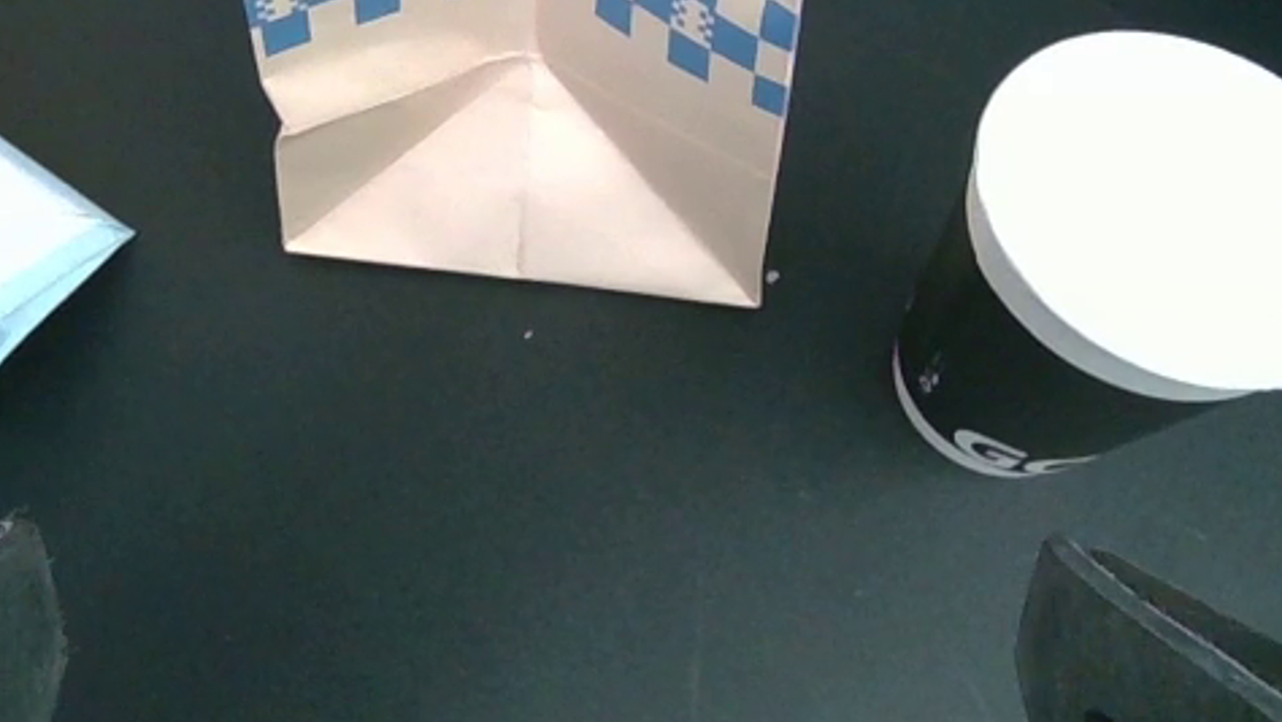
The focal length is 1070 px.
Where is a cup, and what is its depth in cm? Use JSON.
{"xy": [1167, 247], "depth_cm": 22.1}
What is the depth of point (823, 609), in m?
0.288
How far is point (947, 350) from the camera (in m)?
0.272
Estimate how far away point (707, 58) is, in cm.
24.6
